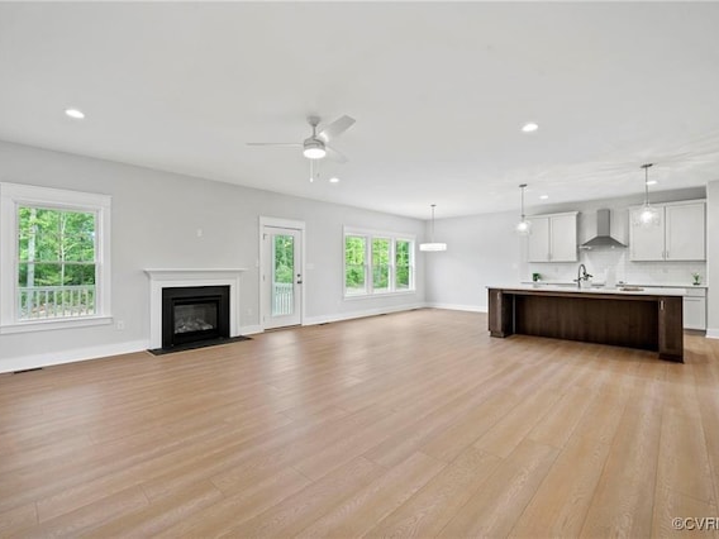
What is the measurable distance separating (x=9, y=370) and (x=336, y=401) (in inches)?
160

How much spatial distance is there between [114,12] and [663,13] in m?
3.29

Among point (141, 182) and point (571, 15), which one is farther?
point (141, 182)

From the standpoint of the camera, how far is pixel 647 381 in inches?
148

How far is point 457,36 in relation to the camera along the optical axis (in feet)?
7.53

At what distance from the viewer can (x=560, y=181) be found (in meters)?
6.19

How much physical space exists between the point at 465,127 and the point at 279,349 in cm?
387

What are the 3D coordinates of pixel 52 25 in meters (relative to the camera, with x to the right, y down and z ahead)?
(-1.94, -1.54, 2.09)

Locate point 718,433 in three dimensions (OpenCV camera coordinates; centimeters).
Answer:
(260, 120, 262)

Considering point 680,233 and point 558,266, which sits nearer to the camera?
point 680,233

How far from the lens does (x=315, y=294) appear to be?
302 inches

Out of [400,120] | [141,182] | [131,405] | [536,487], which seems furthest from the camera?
[141,182]

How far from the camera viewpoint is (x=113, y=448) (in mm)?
2296

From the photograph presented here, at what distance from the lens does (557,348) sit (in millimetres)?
5275

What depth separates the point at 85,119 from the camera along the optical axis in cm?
342

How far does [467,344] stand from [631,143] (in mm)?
3371

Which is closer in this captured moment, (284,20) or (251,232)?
(284,20)

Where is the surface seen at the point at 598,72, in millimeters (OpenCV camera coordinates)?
(1854, -1535, 2766)

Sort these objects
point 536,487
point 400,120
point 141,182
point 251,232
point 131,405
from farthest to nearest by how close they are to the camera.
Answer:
point 251,232
point 141,182
point 400,120
point 131,405
point 536,487

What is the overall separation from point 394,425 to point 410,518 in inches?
39.0

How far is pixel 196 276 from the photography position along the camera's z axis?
5.56m

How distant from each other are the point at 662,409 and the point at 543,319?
125 inches

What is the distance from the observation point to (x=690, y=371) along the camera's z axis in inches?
164
